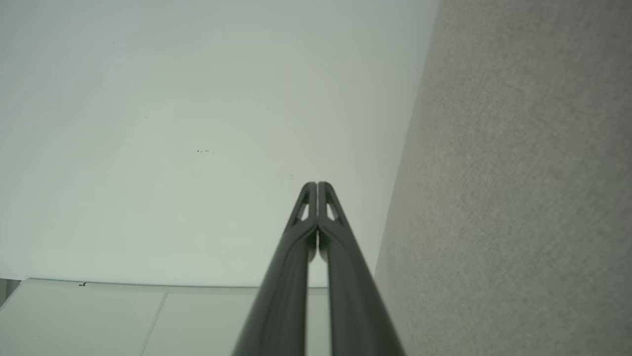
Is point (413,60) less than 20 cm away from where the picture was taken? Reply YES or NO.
NO
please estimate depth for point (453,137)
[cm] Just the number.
24.4
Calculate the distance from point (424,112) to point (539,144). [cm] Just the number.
17.8
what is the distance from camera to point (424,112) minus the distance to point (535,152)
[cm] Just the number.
16.4
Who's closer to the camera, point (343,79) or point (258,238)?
point (343,79)
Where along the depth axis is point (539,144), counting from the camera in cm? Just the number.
14.7
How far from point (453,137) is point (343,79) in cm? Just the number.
37.0
